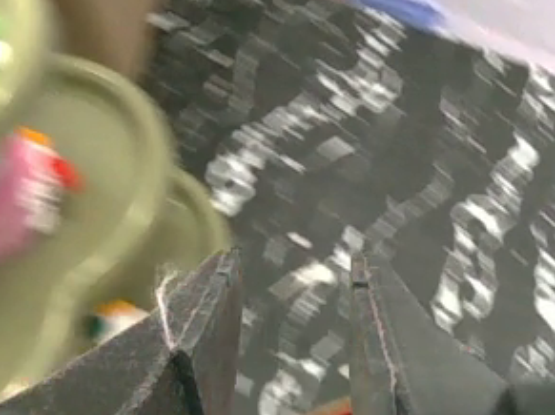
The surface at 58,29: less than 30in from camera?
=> yes
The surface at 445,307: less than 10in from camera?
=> no
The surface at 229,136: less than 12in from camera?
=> no
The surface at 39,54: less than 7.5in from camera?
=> no
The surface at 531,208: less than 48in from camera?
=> yes
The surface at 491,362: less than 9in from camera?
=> no
